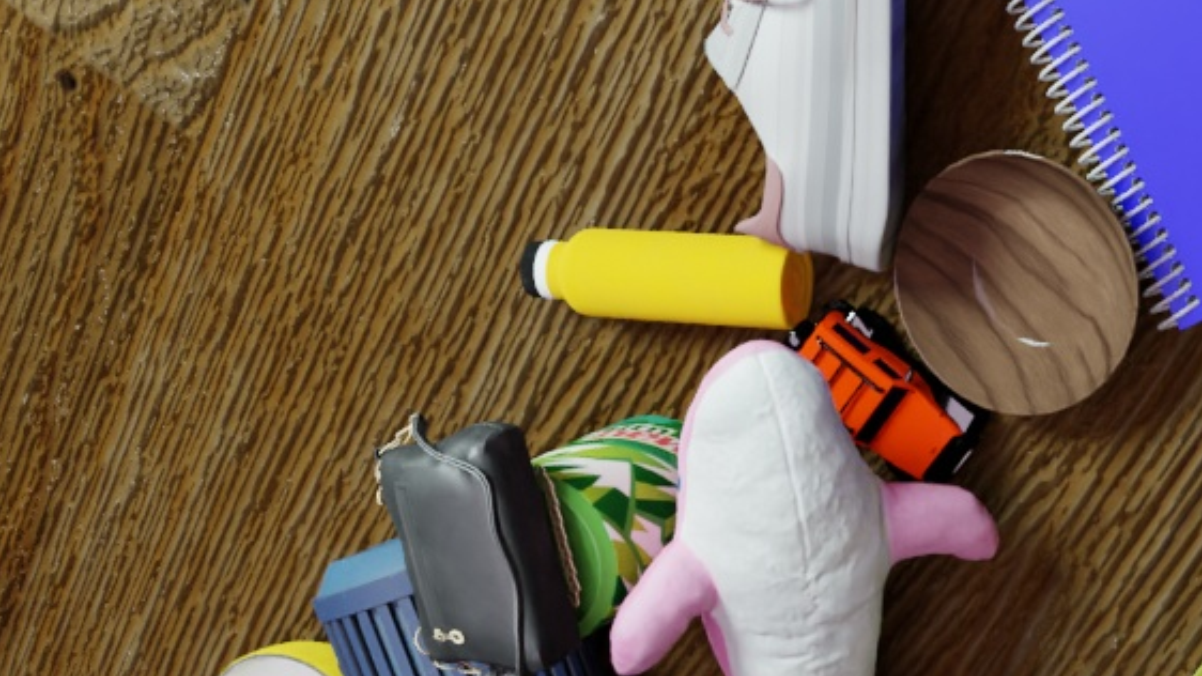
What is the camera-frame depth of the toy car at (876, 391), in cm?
92.4
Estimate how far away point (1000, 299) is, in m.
0.87
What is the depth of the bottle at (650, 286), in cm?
95.5
